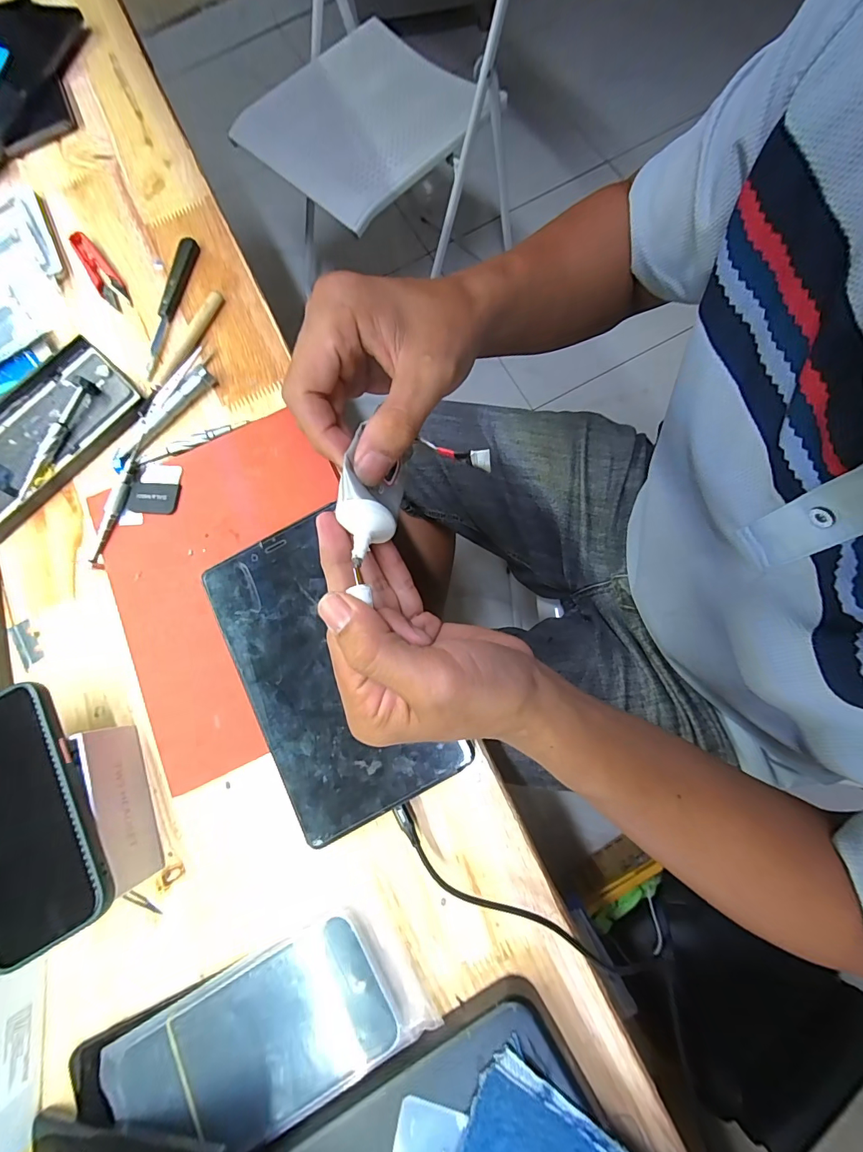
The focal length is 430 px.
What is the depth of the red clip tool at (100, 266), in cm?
40.7
